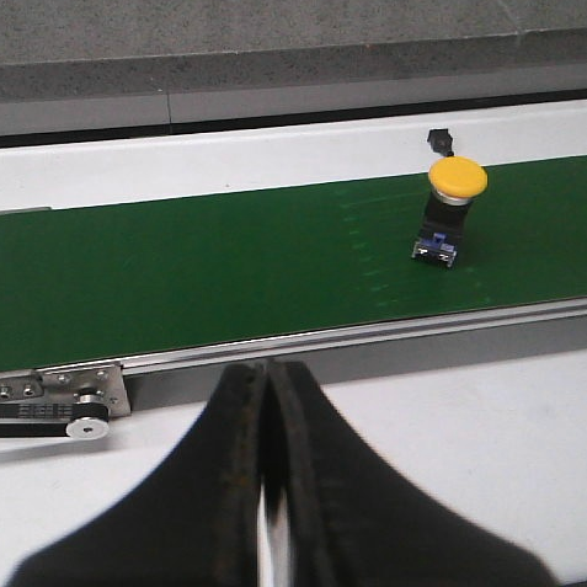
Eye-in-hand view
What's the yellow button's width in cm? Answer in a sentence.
That'd be about 3.7 centimeters.
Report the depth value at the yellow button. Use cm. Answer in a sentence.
Its depth is about 39.8 centimeters.
